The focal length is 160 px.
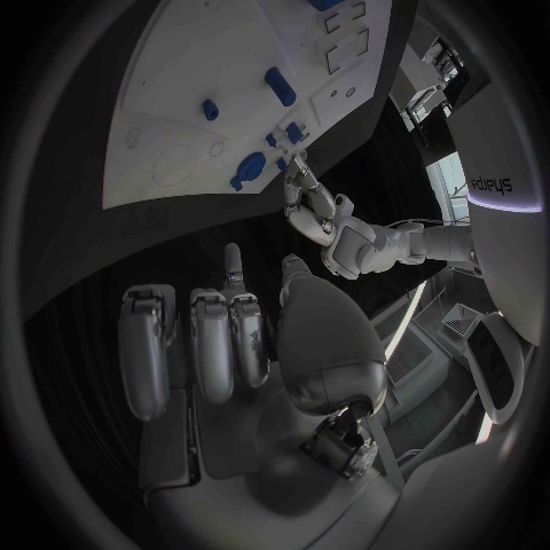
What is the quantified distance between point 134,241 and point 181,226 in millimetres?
111

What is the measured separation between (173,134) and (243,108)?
0.081 metres

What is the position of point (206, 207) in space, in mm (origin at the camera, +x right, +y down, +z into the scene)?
(-145, -122, 320)

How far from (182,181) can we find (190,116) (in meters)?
0.105

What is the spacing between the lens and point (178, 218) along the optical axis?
0.888 feet

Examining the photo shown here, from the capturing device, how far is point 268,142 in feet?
0.752

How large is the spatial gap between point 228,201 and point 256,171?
118 mm

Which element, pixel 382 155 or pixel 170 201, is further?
pixel 382 155

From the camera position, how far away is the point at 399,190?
1.147 meters

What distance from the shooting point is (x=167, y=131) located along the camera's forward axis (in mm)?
110

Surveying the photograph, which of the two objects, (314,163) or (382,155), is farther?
(382,155)

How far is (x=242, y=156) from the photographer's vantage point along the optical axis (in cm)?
23.6

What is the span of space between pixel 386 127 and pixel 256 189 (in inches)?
62.31

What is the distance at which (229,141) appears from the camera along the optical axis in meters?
0.187

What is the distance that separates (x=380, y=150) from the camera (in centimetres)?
107.6

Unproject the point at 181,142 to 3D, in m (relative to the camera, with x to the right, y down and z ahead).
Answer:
(-0.103, -0.122, 0.135)

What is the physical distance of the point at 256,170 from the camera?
0.274 meters

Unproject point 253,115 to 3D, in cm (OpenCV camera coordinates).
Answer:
(-2.1, -15.9, 15.1)

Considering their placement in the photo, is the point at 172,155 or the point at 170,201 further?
the point at 170,201

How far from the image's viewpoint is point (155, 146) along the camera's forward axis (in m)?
0.113

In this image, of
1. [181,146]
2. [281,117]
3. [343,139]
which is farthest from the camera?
[343,139]

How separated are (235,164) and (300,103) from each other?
0.458 ft

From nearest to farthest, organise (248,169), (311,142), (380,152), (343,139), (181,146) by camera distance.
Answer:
1. (181,146)
2. (248,169)
3. (311,142)
4. (343,139)
5. (380,152)
